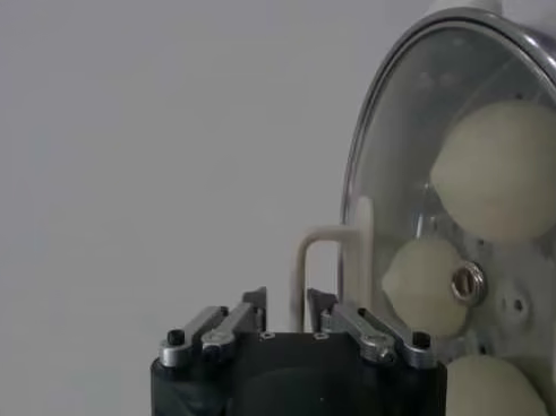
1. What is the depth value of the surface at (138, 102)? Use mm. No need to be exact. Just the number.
497
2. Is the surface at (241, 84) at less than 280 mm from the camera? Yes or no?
no
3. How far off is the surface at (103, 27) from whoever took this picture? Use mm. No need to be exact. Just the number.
496
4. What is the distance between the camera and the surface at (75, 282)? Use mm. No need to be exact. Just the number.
478
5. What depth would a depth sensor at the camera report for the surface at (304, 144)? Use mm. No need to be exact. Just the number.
521
